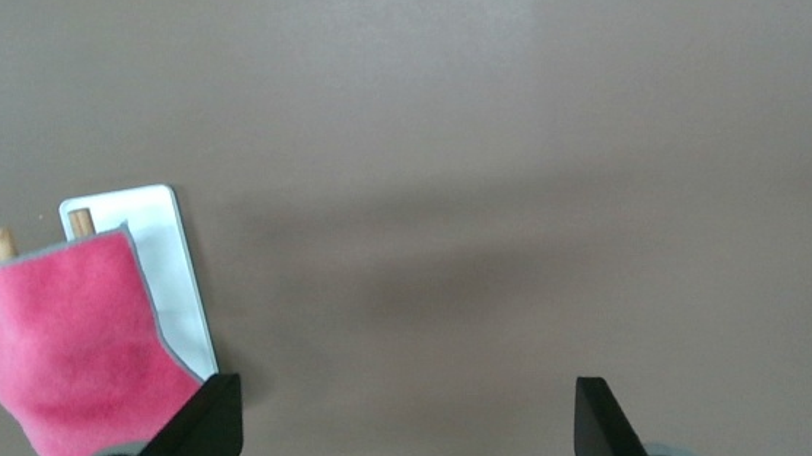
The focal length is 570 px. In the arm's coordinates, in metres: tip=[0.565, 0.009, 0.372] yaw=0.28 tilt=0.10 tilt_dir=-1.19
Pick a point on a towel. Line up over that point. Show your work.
Towel: at (75, 363)
Spot straight below the gripper: (433, 166)
Offset right in the image ~ -0.271 m
Offset up in the image ~ -0.124 m
Image right, in the arm's axes = (cos(yaw), sin(yaw)) = (cos(0.28), sin(0.28)) = (0.961, 0.276)
Image up, in the arm's axes = (-sin(yaw), cos(yaw)) = (-0.276, 0.961)
Move = offset right * image right + offset up * image up = -0.271 * (0.961, 0.276) + (-0.124) * (-0.276, 0.961) = (-0.226, -0.194) m
Goal = tip + move = (0.565, 0.009) + (-0.226, -0.194) = (0.339, -0.185) m
Length of the move = sqrt((-0.226)**2 + (-0.194)**2) = 0.298 m
Lined up already (within 0.02 m)? 0.298 >= 0.02, so no
